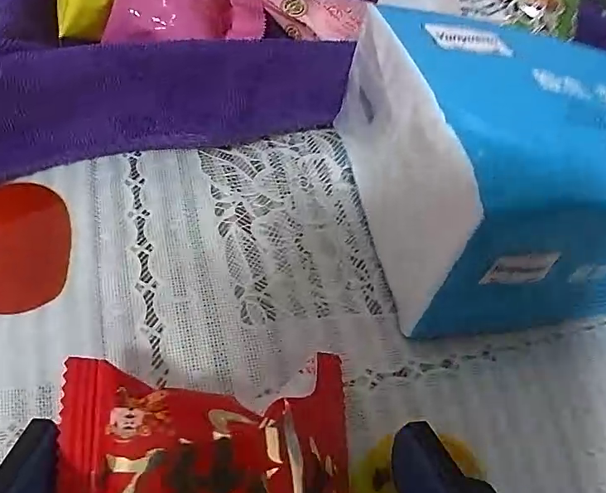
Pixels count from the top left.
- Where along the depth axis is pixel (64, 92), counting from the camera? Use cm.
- approximately 14.4 cm
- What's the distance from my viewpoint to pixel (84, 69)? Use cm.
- approximately 14.3 cm
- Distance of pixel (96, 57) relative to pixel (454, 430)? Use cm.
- approximately 15.2 cm
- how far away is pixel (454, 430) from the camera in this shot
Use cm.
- approximately 12.8 cm
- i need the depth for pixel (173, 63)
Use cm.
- approximately 15.1 cm
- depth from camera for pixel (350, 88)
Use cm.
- approximately 16.9 cm
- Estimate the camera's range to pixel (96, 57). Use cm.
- approximately 14.3 cm
